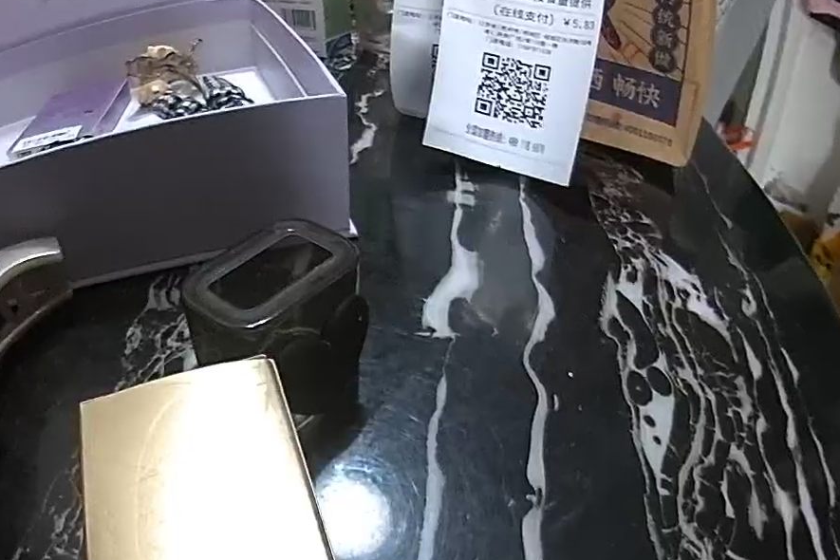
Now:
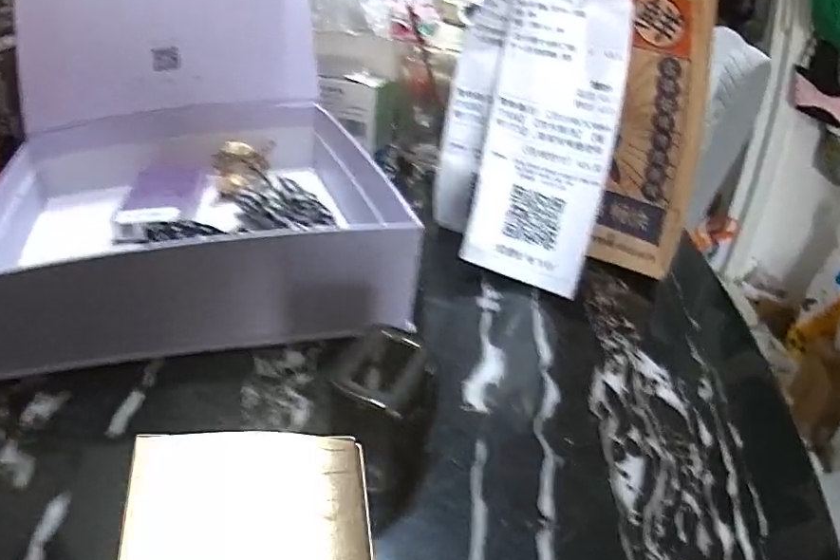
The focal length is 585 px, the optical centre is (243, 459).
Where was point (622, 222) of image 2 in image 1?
[628, 98]
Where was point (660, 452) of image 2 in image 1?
[696, 387]
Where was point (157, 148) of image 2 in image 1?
[69, 67]
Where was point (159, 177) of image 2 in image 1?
[72, 98]
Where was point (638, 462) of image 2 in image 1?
[667, 403]
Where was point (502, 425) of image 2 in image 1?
[477, 355]
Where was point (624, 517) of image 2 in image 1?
[649, 485]
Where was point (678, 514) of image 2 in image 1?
[723, 478]
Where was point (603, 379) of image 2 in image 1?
[617, 289]
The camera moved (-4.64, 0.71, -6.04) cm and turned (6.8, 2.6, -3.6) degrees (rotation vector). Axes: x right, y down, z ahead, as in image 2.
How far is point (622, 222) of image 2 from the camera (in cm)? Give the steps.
Same point in image 1: (628, 98)
Lens distortion: too large to triangulate
Estimated depth ≈ 29.6 cm
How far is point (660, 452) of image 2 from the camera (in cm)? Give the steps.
Same point in image 1: (696, 387)
Lens distortion: too large to triangulate
Estimated depth ≈ 21.9 cm
